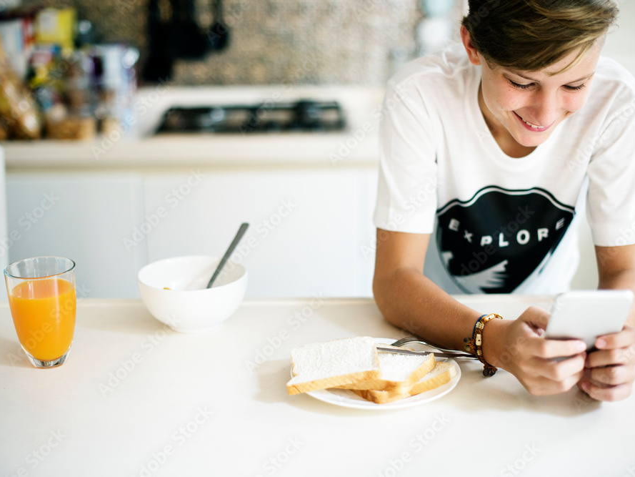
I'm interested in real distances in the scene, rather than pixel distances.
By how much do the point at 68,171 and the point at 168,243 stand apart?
41 cm

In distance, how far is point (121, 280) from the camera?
79.0 inches

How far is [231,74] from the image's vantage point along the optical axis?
8.56 feet

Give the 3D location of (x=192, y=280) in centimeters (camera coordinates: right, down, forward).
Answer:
(-23, 8, 108)

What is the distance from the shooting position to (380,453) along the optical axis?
67 centimetres

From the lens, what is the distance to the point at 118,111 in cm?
217

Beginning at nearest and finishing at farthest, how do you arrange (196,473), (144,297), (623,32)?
(196,473), (144,297), (623,32)

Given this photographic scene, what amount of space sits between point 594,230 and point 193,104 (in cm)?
185

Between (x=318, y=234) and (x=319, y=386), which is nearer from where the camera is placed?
(x=319, y=386)

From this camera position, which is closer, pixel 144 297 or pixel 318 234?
pixel 144 297

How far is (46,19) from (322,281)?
145cm

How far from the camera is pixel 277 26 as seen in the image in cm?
254

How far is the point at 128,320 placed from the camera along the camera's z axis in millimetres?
1015

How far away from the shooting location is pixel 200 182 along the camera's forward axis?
1960 mm

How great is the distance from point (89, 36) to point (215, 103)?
56 centimetres

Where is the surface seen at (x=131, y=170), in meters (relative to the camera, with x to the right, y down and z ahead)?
(-0.62, -0.23, 1.98)

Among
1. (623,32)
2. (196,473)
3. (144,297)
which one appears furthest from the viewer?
(623,32)

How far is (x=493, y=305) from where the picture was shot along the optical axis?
3.41 ft

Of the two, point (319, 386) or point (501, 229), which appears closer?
point (319, 386)

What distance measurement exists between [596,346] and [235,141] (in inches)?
57.3

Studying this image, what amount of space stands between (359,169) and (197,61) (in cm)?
106

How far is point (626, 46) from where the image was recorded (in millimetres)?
1965

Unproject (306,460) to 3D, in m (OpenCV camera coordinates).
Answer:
(-0.01, 0.25, 0.66)
